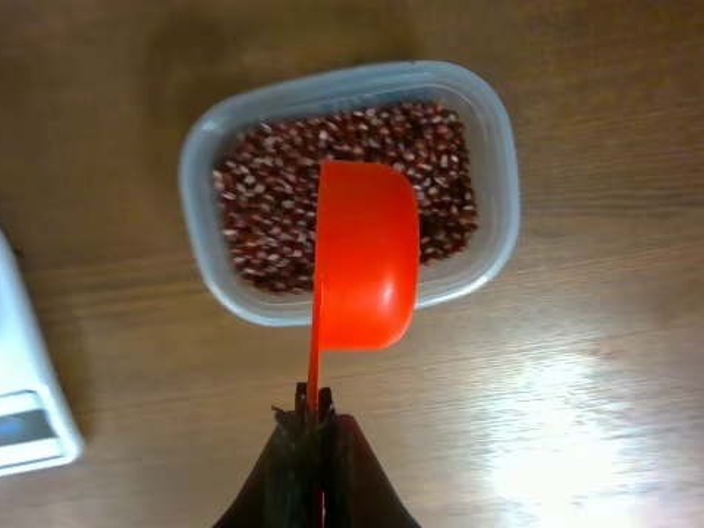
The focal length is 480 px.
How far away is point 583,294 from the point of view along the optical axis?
1.061 feet

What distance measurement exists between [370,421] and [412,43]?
25.0 cm

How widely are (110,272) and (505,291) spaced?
26.2cm

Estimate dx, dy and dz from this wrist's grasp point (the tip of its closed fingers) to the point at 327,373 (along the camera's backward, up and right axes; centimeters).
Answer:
(-23.3, -4.1, -1.2)

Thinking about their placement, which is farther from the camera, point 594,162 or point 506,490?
point 506,490

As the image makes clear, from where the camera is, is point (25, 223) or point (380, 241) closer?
point (380, 241)

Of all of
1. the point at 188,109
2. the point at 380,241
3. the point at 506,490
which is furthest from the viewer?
the point at 506,490

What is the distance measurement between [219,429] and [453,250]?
0.685ft

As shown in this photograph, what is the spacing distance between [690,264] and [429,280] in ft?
0.639

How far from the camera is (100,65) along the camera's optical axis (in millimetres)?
282

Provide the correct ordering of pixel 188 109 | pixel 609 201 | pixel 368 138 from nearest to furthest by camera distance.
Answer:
pixel 368 138 → pixel 188 109 → pixel 609 201

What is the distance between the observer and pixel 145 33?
11.01 inches

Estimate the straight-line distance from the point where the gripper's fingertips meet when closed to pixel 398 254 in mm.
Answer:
51

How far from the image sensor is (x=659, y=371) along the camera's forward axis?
0.337 m

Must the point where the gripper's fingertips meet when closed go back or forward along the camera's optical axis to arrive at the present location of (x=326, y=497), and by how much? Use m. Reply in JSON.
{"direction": "back", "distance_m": 0.019}

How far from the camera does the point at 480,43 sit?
28.9 centimetres

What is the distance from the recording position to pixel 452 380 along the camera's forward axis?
0.332 m

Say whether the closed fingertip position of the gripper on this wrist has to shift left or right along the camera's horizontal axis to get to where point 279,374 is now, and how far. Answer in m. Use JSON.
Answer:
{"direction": "left", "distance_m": 0.045}

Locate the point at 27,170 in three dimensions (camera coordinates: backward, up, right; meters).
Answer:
(-0.292, 0.060, -0.209)

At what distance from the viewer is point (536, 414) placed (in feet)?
1.116

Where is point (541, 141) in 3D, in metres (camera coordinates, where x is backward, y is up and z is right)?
(-0.302, 0.076, 0.118)

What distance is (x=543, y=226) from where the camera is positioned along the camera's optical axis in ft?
1.026

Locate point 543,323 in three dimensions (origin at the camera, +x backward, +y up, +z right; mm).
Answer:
(-327, -40, 128)

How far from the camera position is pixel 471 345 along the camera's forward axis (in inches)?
12.90

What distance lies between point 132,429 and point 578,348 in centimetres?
31.6

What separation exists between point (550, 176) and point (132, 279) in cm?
27.9
